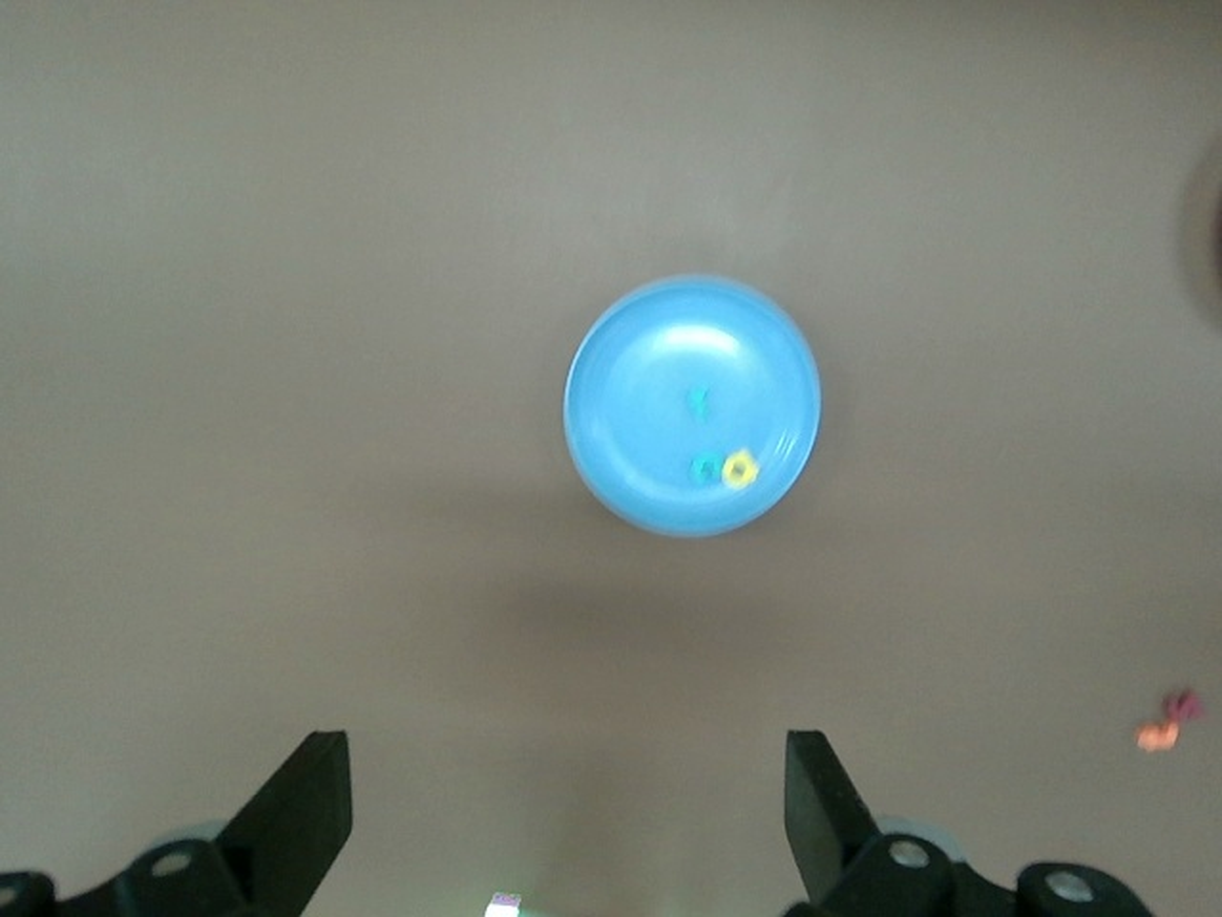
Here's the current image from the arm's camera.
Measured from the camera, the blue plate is 592 millimetres away.
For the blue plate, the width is 196 millimetres.
